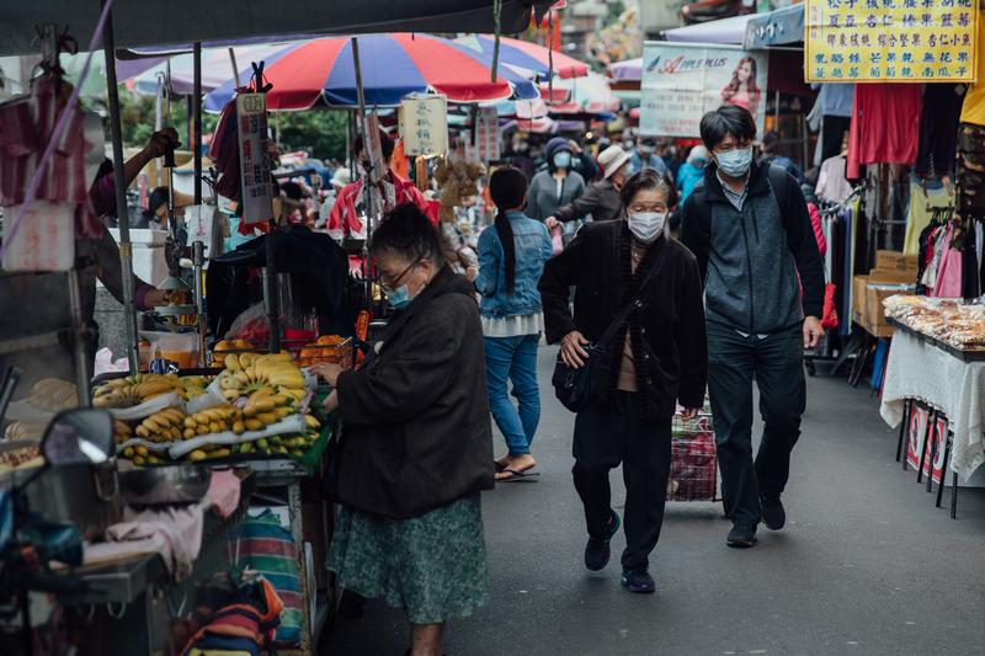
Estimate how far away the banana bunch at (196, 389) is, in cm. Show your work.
Opposite edges: (178, 380), (212, 380)
Real span ≈ 14.2 cm
Span in pixels = 212 - 178 = 34 px
Focal length ≈ 1250 px
Distance = focal length × real span / span in pixels = 1250 × 14.2 / 34 = 522.1 cm
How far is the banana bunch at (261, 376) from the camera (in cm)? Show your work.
Opposite edges: (216, 378), (306, 377)
Real span ≈ 37.3 cm
Span in pixels = √((306 - 216)² + (378 - 377)²) = 90 px
Distance = focal length × real span / span in pixels = 1250 × 37.3 / 90 = 518.1 cm
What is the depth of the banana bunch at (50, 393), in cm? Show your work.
Opposite edges: (29, 396), (78, 396)
Real span ≈ 16.7 cm
Span in pixels = 78 - 29 = 49 px
Distance = focal length × real span / span in pixels = 1250 × 16.7 / 49 = 426.0 cm
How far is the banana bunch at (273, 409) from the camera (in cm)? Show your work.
Opposite edges: (243, 424), (296, 401)
Real span ≈ 21.8 cm
Span in pixels = √((296 - 243)² + (424 - 401)²) = 58 px
Distance = focal length × real span / span in pixels = 1250 × 21.8 / 58 = 469.8 cm
